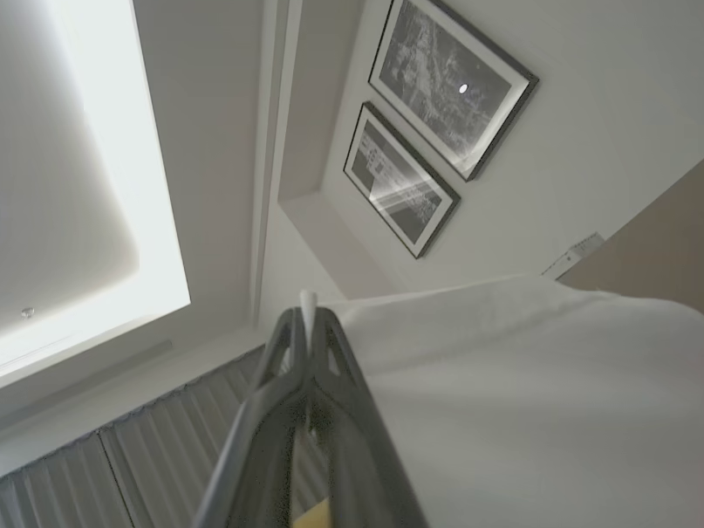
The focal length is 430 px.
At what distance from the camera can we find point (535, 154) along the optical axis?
4.584 feet

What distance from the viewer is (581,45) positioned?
1187 mm

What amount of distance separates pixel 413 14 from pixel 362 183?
29.95 inches

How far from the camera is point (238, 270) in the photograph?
3163mm

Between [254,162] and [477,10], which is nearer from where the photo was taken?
[477,10]

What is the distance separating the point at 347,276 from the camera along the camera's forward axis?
2208mm

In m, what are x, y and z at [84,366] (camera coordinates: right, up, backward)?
(-1.982, -0.754, -2.902)

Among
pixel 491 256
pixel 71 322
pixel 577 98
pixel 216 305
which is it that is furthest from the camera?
pixel 216 305

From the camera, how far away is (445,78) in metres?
1.519

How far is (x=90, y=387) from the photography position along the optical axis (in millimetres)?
3144

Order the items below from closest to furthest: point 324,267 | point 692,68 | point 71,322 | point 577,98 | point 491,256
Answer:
point 692,68 < point 577,98 < point 491,256 < point 324,267 < point 71,322

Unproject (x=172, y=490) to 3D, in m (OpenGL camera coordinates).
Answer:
(-1.396, -1.772, -3.064)

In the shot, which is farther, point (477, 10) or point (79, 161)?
point (79, 161)

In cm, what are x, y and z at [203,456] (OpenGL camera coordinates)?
(-120.4, -157.4, -325.9)

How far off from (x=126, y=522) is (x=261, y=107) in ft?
10.054

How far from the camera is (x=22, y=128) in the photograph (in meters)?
1.609

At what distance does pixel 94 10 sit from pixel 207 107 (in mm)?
584

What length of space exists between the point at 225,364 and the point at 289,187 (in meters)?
2.042

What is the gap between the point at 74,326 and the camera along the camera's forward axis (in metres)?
2.739

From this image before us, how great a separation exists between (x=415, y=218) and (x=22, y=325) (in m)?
2.490

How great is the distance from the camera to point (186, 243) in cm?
258.1

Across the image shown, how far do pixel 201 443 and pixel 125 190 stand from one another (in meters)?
2.204

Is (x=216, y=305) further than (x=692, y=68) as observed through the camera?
Yes
